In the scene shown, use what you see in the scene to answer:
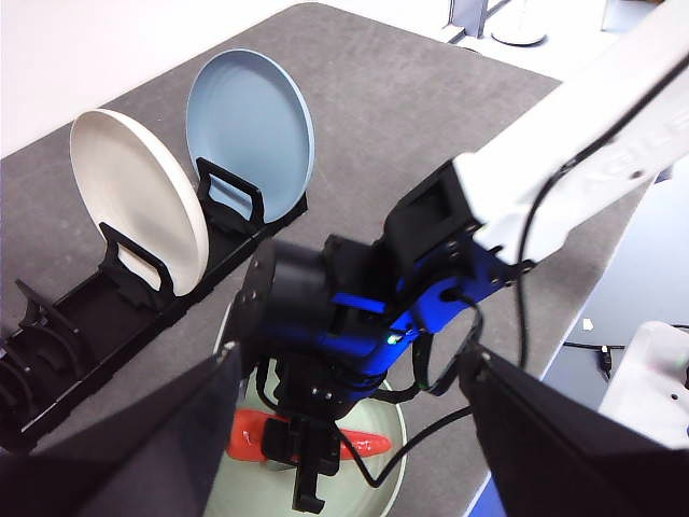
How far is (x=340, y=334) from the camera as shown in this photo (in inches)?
11.30

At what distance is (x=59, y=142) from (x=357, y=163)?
45.0 cm

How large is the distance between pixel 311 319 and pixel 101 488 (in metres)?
0.207

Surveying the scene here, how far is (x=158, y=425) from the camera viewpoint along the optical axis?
8.7cm

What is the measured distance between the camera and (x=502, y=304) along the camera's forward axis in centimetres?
53.6

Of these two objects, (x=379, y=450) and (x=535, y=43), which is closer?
(x=379, y=450)

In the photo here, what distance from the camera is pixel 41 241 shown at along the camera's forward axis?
24.01 inches

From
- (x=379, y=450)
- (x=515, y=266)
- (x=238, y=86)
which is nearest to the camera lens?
(x=515, y=266)

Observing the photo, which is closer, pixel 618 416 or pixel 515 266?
pixel 515 266

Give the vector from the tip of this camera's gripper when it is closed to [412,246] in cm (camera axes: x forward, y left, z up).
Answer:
(13.3, -3.3, 3.4)

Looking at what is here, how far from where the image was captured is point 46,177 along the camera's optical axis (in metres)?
0.688

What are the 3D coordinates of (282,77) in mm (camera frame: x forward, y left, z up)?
(527, 75, 196)

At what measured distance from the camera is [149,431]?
0.085m

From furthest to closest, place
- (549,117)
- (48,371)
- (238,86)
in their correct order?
(238,86), (48,371), (549,117)

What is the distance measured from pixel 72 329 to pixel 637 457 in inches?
19.11

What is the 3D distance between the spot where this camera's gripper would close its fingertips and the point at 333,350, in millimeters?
165

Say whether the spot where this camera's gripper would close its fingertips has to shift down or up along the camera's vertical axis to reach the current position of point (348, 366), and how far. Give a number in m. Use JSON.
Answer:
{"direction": "down", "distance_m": 0.041}

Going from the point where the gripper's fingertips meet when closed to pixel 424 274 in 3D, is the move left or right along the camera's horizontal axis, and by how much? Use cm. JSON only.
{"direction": "right", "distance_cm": 4.0}

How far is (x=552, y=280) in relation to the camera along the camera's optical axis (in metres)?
0.555

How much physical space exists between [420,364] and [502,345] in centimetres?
20.4

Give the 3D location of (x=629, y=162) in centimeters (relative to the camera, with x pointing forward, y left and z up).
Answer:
(24.1, -13.5, 4.8)

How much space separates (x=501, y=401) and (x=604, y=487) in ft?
0.113

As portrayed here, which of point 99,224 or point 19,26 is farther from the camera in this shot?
point 19,26

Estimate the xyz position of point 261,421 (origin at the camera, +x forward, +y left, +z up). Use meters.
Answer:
(0.396, 0.074, -0.132)

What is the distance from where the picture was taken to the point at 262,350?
297 mm

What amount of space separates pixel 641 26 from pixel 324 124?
0.569 meters

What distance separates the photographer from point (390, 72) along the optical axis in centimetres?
85.0
